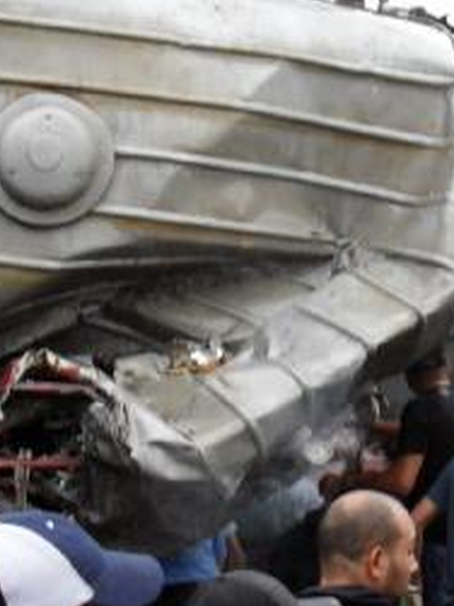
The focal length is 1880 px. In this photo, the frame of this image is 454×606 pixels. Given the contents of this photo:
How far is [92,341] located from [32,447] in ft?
1.74

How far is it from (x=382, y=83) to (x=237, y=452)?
59.1 inches

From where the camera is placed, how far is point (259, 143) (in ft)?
22.1

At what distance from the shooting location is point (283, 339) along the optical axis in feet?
21.8

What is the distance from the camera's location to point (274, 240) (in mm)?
6749

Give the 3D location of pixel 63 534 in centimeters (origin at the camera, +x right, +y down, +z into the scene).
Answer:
(-23, 33, 266)

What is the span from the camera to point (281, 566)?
7193 mm

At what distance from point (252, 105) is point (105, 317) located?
36.7 inches

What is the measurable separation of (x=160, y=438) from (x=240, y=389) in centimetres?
40

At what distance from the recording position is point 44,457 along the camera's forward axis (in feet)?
20.8

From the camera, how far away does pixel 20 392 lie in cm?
641

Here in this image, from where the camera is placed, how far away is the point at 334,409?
661cm

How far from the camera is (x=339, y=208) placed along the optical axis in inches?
268

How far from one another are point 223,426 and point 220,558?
0.62 m

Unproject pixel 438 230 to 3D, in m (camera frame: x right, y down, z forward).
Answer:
(0.77, -0.27, 6.85)

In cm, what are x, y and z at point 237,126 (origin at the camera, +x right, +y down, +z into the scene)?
(4, -62, 670)

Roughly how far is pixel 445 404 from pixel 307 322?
41.9 inches

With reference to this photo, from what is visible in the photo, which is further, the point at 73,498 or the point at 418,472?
the point at 418,472

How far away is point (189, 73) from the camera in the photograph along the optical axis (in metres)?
6.70
